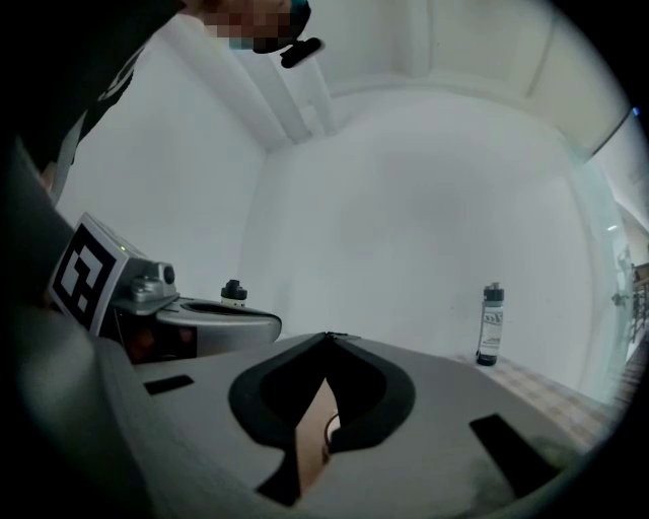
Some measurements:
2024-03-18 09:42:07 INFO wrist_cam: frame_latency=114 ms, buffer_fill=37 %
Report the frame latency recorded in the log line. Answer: The frame latency is 114 ms.
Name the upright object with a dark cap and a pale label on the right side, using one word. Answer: Bottle
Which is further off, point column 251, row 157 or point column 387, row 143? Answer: Point column 251, row 157 is further.
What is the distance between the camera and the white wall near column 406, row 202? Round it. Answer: 57 cm from the camera.
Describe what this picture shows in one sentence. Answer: A wide-angle view of a white-walled room shows a grey and black gripper in the foreground, a device with a black-and-white square marker on the left, and a container with a dark cap on a checkered surface to the right.
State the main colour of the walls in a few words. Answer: Mostly white.
